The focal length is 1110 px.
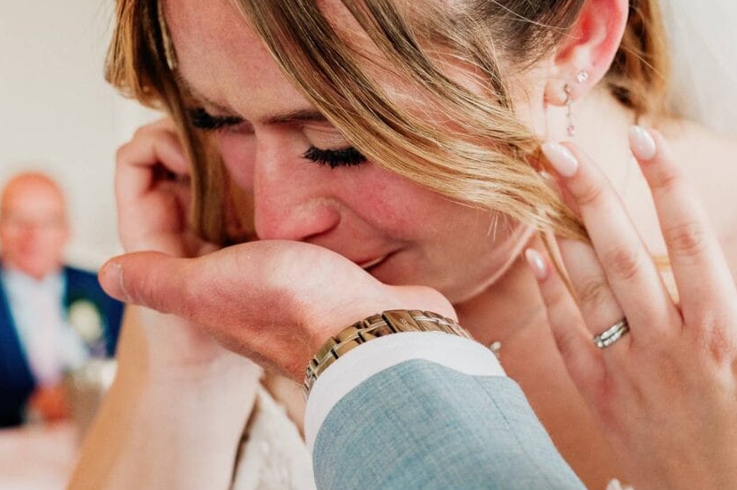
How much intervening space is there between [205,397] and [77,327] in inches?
84.1

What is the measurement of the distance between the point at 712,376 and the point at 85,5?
4627 millimetres

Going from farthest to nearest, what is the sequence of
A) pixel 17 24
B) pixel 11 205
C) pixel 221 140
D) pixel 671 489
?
pixel 17 24 > pixel 11 205 > pixel 221 140 > pixel 671 489

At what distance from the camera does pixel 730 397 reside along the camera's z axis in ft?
2.75

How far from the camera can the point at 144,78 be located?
1.18m

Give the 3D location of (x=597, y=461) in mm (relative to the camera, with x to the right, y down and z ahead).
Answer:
(249, 236, 1189)

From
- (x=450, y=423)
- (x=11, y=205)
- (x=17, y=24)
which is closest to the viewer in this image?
(x=450, y=423)

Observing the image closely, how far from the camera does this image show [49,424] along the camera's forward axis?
124 inches

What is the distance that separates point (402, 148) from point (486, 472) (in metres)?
0.54

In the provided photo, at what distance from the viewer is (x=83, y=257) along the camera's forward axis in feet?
17.0

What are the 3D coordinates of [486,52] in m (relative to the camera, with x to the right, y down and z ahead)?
(0.11, -0.17, 1.03)

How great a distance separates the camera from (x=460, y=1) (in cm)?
102

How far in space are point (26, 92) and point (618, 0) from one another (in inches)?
165

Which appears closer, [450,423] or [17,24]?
[450,423]

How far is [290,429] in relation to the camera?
4.27 feet

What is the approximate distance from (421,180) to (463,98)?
3.3 inches

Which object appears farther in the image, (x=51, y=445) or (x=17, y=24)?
(x=17, y=24)

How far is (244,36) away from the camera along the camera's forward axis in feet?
3.27

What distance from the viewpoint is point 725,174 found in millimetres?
1181

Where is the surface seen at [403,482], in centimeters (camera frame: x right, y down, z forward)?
(2, 10, 47)

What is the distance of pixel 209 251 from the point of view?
4.32 ft

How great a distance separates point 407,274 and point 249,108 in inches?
9.2

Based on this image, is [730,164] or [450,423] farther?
[730,164]
